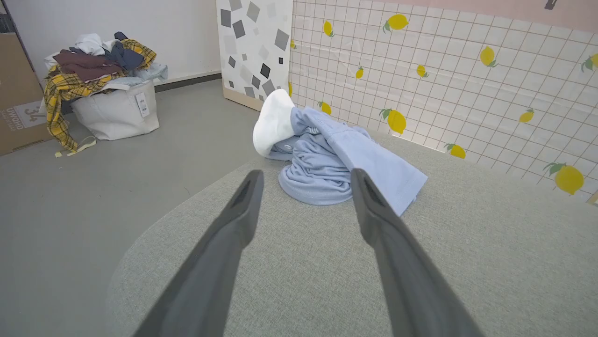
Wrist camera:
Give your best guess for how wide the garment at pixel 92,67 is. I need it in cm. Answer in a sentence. It measures about 10.7 centimetres.
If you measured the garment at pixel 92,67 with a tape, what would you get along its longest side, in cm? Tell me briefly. Probably 21.5 centimetres.
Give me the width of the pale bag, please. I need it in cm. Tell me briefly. Maybe 22.6 centimetres.
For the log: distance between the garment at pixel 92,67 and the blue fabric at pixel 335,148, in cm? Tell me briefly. Looks like 111.5 centimetres.
